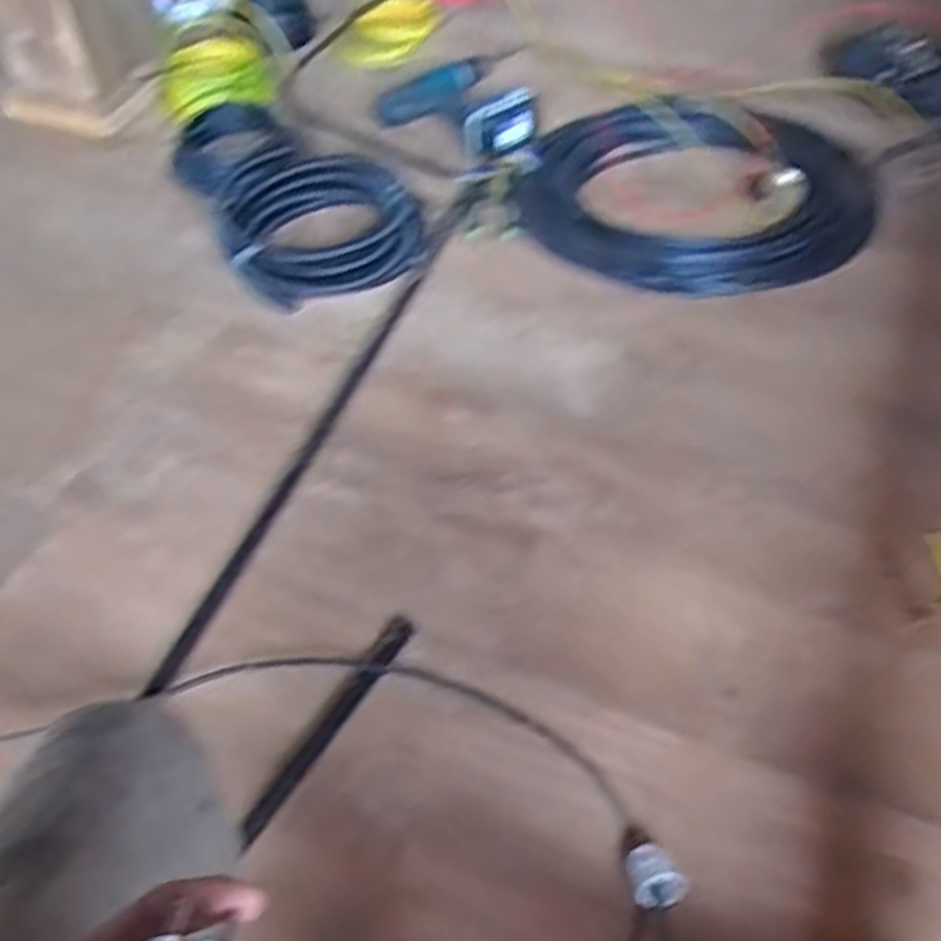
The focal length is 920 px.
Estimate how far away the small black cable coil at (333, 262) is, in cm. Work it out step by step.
Endpoints: (217, 227), (425, 227)
Real size ≈ 29.7 cm
Size in pixels = 425 − 217 = 208 px
Depth = focal length × real size / size in pixels = 920 × 29.7 / 208 = 131.4 cm
